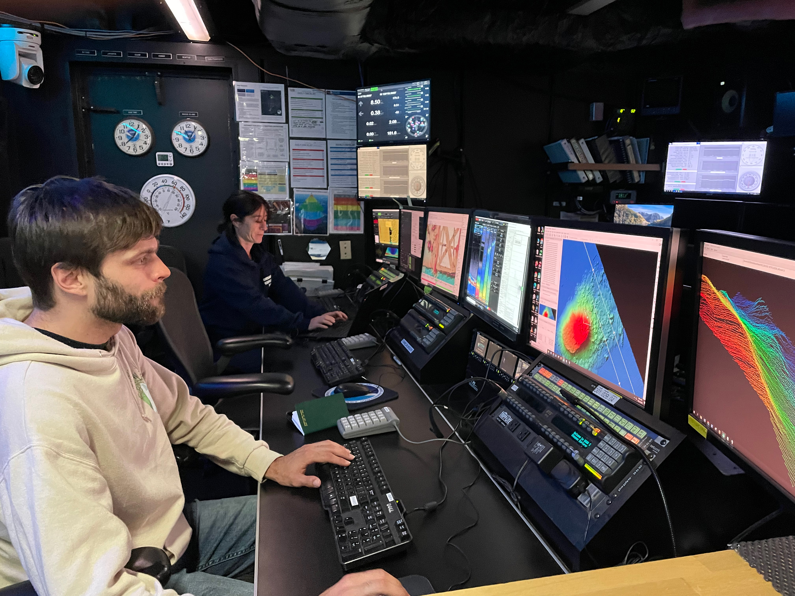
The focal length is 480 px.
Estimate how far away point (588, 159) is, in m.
3.85
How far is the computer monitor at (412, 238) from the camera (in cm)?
240.4
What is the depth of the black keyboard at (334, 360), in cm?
188.9
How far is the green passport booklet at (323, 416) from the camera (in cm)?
143.8
